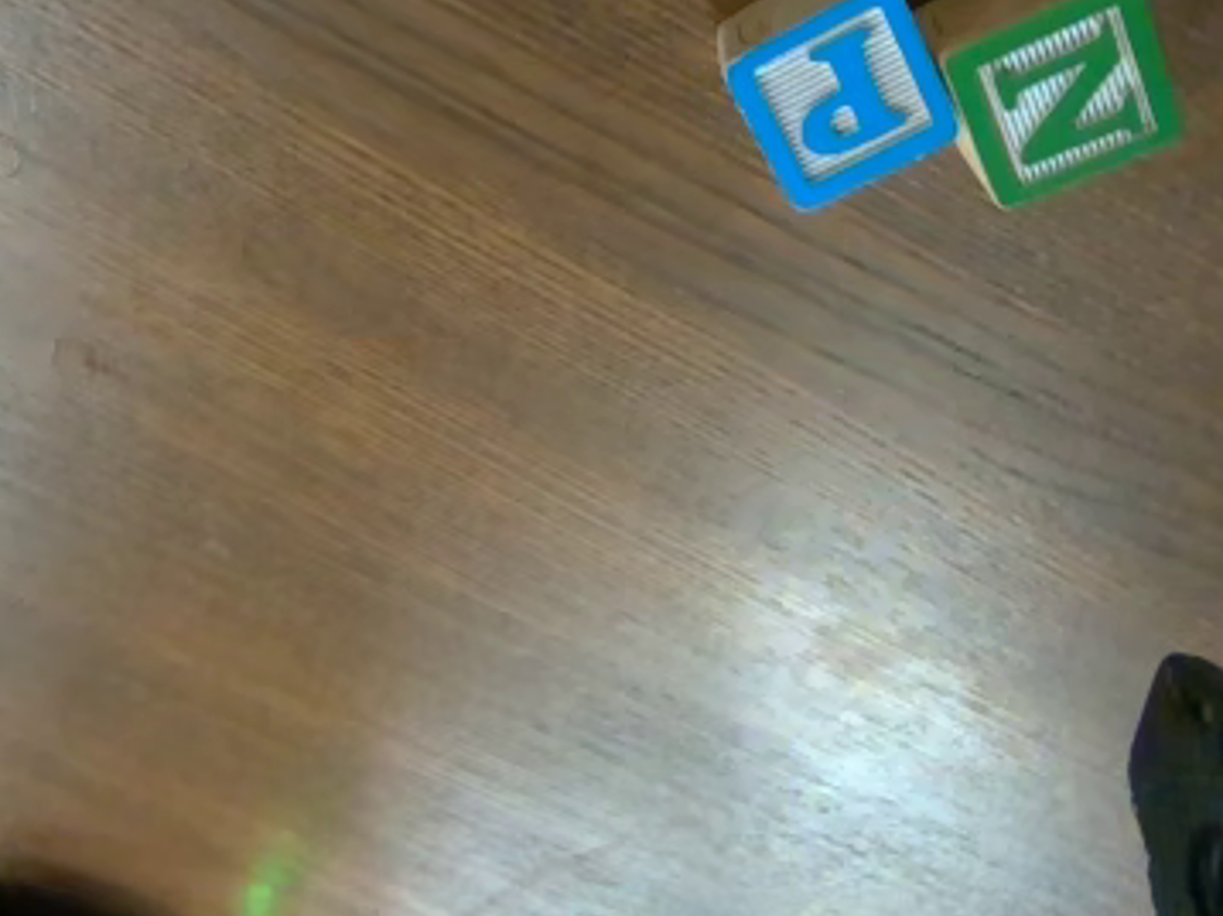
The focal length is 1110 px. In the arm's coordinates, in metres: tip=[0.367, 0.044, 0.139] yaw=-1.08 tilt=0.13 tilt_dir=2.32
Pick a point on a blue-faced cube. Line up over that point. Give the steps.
Blue-faced cube: at (831, 73)
Where the gripper would land: (606, 180)
Error right in the image: about 0.037 m
Error up in the image: about 0.030 m
Image right, in the arm's axes = (cos(yaw), sin(yaw)) = (cos(-1.08), sin(-1.08)) = (0.471, -0.882)
Image up, in the arm's axes = (-sin(yaw), cos(yaw)) = (0.882, 0.471)
Move = error right * image right + error up * image up = 0.037 * (0.471, -0.882) + 0.030 * (0.882, 0.471) = (0.044, -0.019) m
New position = tip + move = (0.367, 0.044) + (0.044, -0.019) = (0.411, 0.025) m
Distance to move = sqrt(0.044^2 + (-0.019)^2) = 0.048 m
Lined up to begin with (within 0.02 m)? 0.048 >= 0.02, so no
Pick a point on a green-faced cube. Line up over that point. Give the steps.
Green-faced cube: at (1043, 39)
Where the gripper would land: (606, 180)
Error right in the image: about 0.069 m
Error up in the image: about 0.037 m
Image right, in the arm's axes = (cos(yaw), sin(yaw)) = (cos(-1.08), sin(-1.08)) = (0.471, -0.882)
Image up, in the arm's axes = (-sin(yaw), cos(yaw)) = (0.882, 0.471)
Move = error right * image right + error up * image up = 0.069 * (0.471, -0.882) + 0.037 * (0.882, 0.471) = (0.065, -0.043) m
New position = tip + move = (0.367, 0.044) + (0.065, -0.043) = (0.432, 0.001) m
Distance to move = sqrt(0.065^2 + (-0.043)^2) = 0.078 m
Lined up to begin with (within 0.02 m)? 0.078 >= 0.02, so no
